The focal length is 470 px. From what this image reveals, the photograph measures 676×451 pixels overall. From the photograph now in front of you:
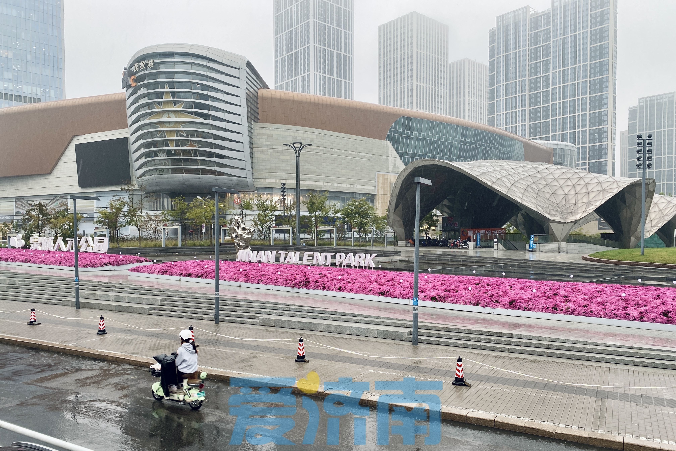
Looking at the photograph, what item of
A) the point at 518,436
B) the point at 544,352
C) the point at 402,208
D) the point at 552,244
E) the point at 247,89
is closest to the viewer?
the point at 518,436

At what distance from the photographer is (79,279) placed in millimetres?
25609

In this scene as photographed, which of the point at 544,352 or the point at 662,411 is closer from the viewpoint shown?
the point at 662,411

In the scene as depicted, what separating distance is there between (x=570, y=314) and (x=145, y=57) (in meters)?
74.4

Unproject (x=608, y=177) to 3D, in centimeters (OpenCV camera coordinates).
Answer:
(3113, -552, 5369)

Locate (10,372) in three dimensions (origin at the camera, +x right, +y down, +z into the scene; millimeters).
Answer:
(-8219, 3678, 11680)

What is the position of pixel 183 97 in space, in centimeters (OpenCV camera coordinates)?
(-2415, -2003, 7288)

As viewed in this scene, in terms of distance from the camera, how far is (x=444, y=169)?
56.6 metres

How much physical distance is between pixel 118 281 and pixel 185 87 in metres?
54.4

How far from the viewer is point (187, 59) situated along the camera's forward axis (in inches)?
2852

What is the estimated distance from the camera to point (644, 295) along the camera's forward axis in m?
16.7

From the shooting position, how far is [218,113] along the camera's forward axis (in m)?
74.2

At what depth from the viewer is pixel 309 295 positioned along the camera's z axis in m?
22.0

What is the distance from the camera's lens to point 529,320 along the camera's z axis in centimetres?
1631

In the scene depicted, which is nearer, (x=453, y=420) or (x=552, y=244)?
(x=453, y=420)

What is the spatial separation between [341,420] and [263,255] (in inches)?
950

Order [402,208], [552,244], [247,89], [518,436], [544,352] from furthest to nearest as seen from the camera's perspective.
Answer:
1. [247,89]
2. [402,208]
3. [552,244]
4. [544,352]
5. [518,436]

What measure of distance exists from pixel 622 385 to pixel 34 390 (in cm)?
1291

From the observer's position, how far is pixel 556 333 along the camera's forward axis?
14094mm

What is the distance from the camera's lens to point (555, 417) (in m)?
8.37

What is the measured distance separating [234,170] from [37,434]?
7430 centimetres

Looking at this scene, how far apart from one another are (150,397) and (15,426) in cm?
373

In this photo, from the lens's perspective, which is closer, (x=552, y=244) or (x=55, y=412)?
(x=55, y=412)
